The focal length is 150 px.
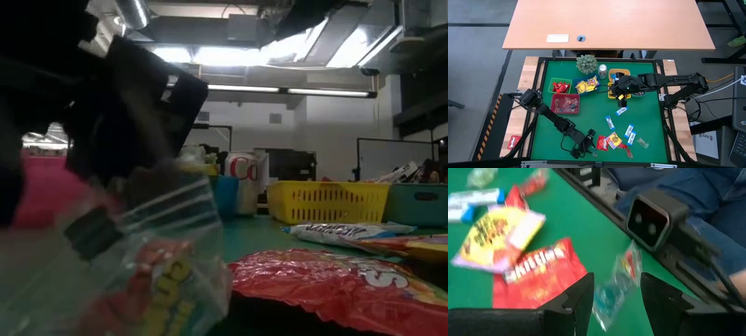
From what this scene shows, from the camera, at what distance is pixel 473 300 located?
0.133 metres

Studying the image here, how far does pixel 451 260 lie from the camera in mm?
160

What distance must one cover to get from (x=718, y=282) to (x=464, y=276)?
24.2cm

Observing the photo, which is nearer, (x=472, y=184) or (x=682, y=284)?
(x=682, y=284)

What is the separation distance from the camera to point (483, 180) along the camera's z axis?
0.256 metres

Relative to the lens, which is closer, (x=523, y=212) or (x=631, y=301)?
(x=631, y=301)

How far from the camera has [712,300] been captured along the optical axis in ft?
0.426

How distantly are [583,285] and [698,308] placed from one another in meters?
0.053

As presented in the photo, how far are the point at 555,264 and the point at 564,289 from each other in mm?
26

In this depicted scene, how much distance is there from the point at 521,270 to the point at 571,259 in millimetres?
47

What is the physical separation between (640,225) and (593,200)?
10.1cm

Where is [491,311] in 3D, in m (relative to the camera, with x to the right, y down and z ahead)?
(-0.026, 0.014, 0.036)

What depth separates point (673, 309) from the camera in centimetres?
6.3

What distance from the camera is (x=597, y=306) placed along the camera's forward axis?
0.416ft

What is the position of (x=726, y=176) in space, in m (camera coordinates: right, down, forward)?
(0.318, -0.191, 0.370)

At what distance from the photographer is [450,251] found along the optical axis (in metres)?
0.168

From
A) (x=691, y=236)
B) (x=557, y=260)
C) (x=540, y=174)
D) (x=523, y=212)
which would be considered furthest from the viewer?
(x=540, y=174)

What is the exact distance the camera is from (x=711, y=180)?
1.313 ft

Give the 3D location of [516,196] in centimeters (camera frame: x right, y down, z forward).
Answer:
(-10.9, -7.6, 19.9)

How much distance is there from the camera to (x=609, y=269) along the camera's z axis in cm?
15.0

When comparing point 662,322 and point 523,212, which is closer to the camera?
point 662,322

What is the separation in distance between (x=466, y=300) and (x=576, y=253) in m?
0.108

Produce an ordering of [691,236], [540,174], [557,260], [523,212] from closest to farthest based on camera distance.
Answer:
[691,236] → [557,260] → [523,212] → [540,174]
